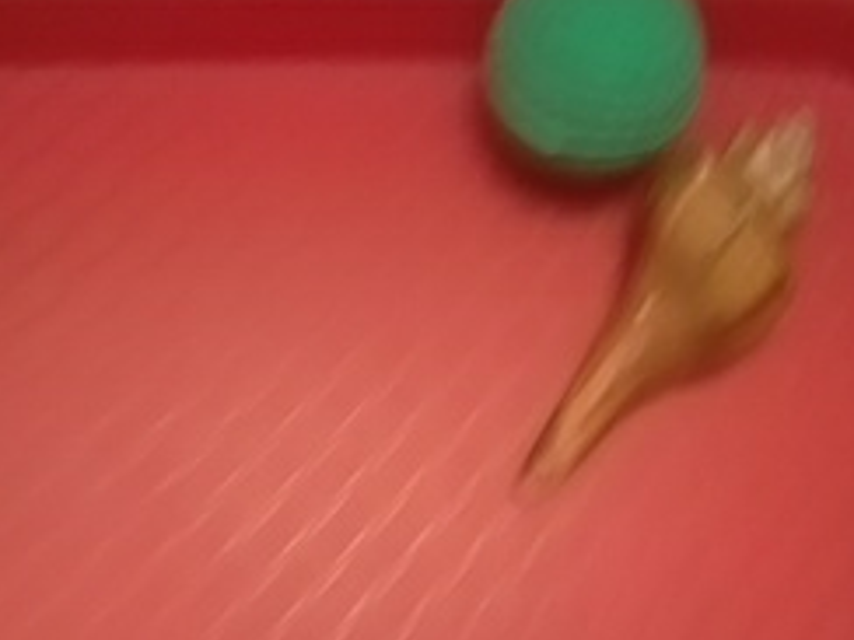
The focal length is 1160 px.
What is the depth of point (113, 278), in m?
0.217
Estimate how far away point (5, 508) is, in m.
0.205
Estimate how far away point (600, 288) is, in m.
0.225
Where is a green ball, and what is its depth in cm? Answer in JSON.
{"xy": [596, 36], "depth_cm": 19.9}
